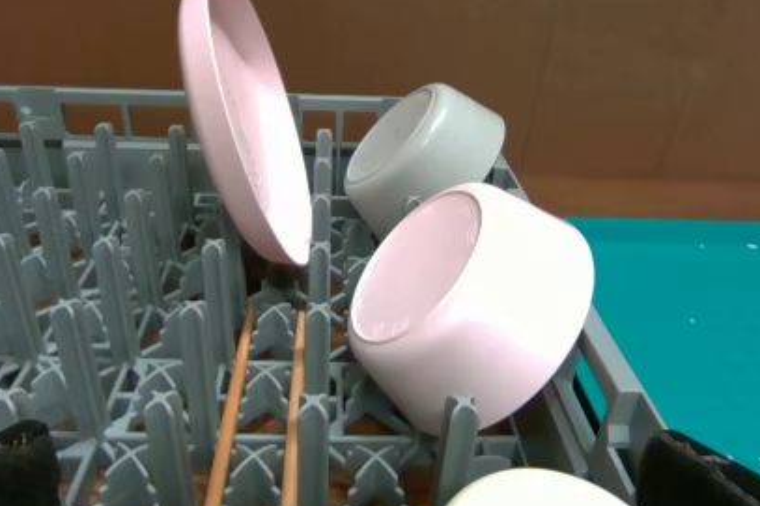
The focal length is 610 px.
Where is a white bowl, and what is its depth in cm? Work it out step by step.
Pixel: (430, 148)
Edge pixels: (346, 193), (489, 112)
Span in pixels = sqrt((489 - 346)^2 + (193 - 112)^2) = 164 px
Actual span ≈ 10.5 cm
Depth = focal length * actual span / span in pixels = 610 * 10.5 / 164 = 39.1 cm
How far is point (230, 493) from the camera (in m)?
0.252
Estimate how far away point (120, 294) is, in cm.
30.7
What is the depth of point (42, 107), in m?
0.472
